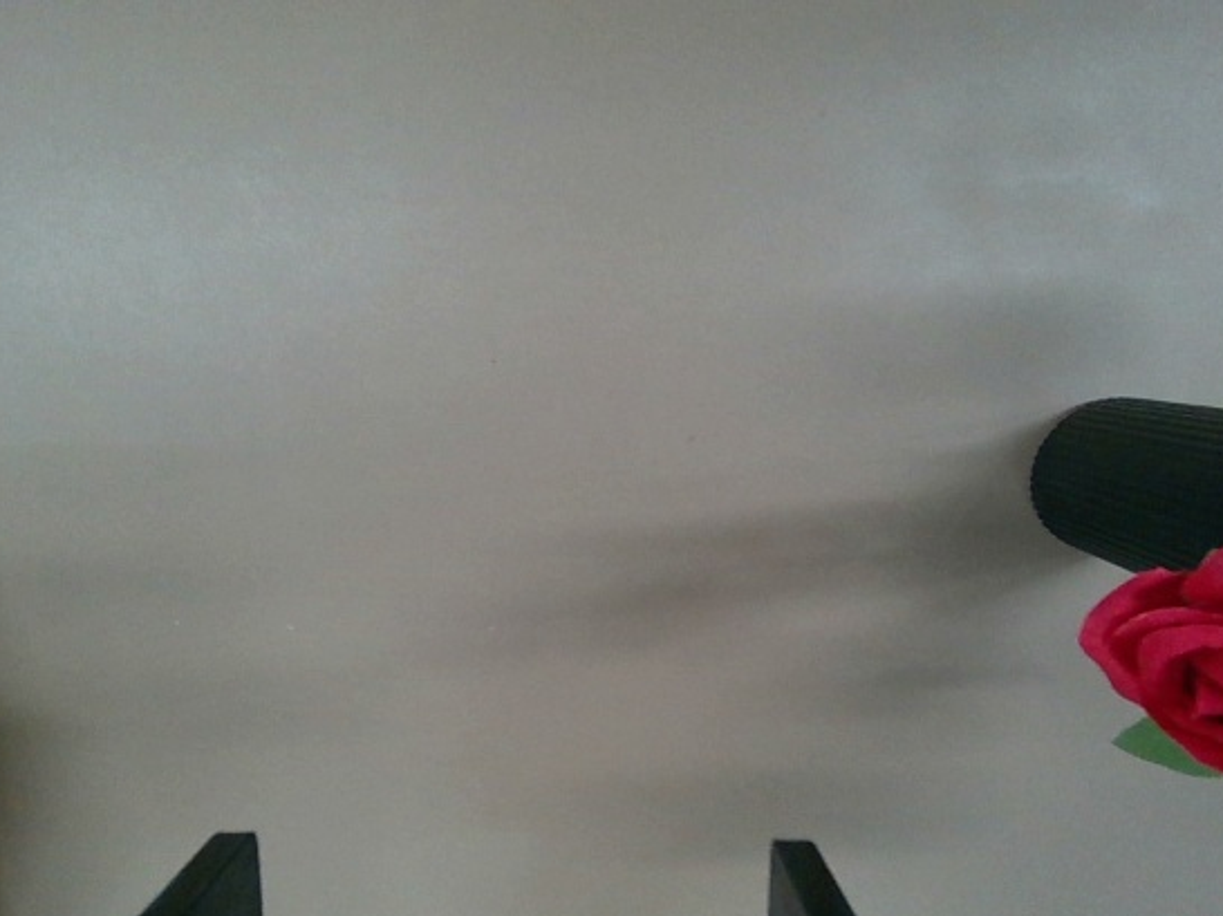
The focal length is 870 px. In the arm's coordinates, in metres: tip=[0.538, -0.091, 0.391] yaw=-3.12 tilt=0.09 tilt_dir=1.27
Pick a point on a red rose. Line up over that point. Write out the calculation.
Red rose: at (1188, 643)
Spot straight below the gripper: (573, 509)
Offset right in the image ≈ 0.157 m
Offset up in the image ≈ 0.024 m (measured parallel to the ground, though from here the point appears below the landing spot)
Image right, in the arm's axes = (cos(yaw), sin(yaw)) = (cos(-3.12), sin(-3.12)) = (-1.000, -0.022)
Image up, in the arm's axes = (-sin(yaw), cos(yaw)) = (0.022, -1.000)
Move = offset right × image right + offset up × image up = 0.157 × (-1.000, -0.022) + 0.024 × (0.022, -1.000) = (-0.156, -0.027) m
Goal = tip + move = (0.538, -0.091) + (-0.156, -0.027) = (0.382, -0.118) m
Length of the move = √((-0.156)² + (-0.027)²) = 0.158 m
Lined up already (within 0.02 m)? 0.158 ≥ 0.02, so no
